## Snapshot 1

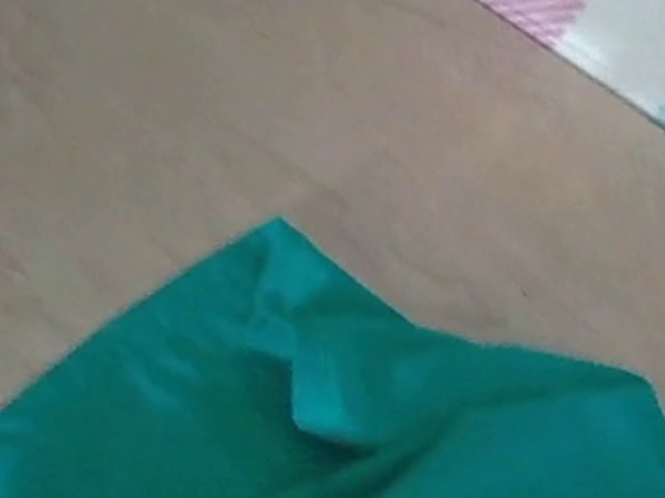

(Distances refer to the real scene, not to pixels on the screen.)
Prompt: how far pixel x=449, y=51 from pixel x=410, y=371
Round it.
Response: 10 inches

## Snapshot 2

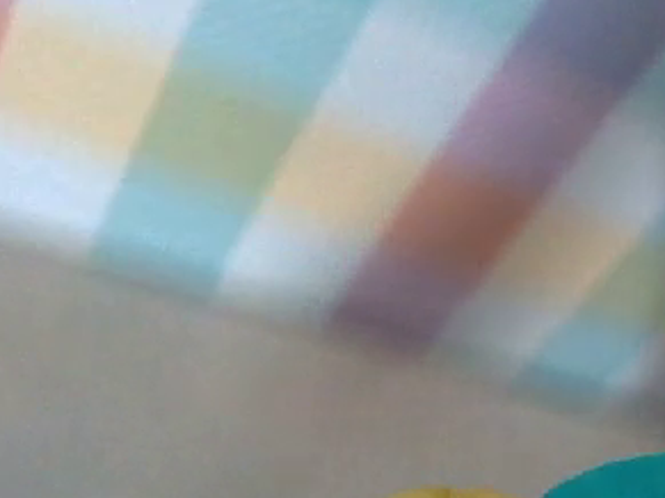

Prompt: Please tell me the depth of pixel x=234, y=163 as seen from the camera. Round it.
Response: 23 inches

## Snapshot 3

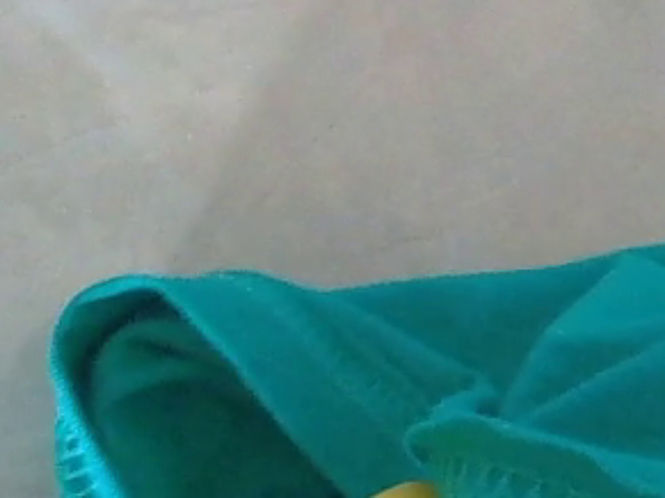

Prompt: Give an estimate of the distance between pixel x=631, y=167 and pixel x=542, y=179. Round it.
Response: 1 inch

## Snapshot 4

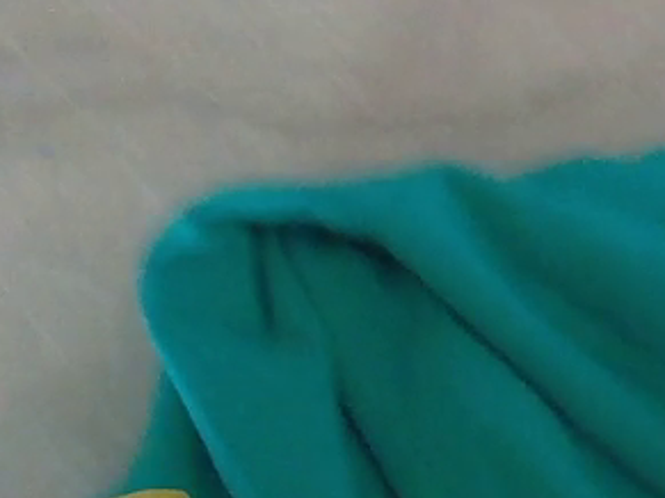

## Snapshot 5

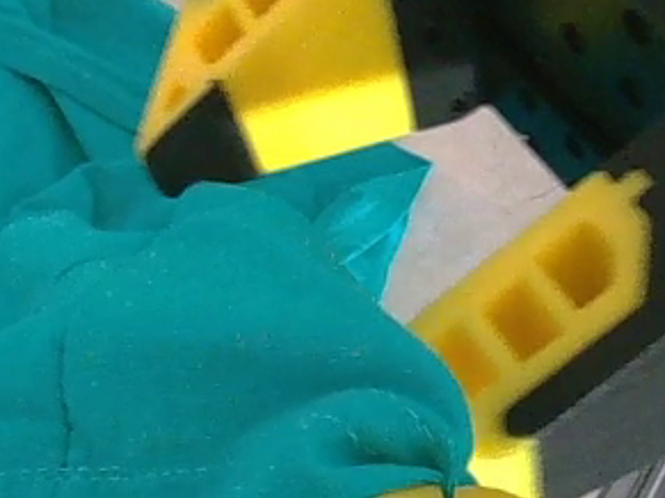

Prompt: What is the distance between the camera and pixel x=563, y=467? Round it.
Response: 5 inches

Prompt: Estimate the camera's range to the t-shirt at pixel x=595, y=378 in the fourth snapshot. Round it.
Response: 8 inches

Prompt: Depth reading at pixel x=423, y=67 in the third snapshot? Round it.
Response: 7 inches

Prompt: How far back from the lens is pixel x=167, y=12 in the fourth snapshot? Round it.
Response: 9 inches

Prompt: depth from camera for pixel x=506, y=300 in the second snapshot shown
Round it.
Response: 27 inches

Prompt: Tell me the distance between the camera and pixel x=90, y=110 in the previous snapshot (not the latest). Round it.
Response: 9 inches

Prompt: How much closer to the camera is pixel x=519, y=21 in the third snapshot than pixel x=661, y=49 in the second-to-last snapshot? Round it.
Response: 3 inches

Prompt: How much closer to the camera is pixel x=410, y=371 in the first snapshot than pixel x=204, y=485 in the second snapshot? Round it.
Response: 6 inches

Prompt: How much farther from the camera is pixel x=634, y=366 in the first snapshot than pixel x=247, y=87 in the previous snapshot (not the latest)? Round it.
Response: 9 inches

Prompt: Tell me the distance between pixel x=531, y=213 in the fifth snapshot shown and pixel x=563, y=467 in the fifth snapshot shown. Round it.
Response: 14 inches

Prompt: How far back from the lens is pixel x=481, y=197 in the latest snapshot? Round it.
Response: 18 inches

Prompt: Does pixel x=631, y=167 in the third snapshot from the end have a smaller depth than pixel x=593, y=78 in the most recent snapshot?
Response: no

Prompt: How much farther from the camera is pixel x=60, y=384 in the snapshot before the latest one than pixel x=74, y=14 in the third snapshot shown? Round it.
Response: 2 inches

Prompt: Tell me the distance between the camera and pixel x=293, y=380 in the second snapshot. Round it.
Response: 25 inches

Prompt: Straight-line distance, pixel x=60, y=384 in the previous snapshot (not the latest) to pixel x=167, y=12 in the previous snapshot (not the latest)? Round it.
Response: 4 inches

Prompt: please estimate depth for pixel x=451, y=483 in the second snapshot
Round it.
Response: 25 inches

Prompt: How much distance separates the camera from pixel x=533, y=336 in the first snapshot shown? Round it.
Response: 18 inches

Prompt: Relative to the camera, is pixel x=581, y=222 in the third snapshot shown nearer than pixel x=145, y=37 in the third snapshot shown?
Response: no

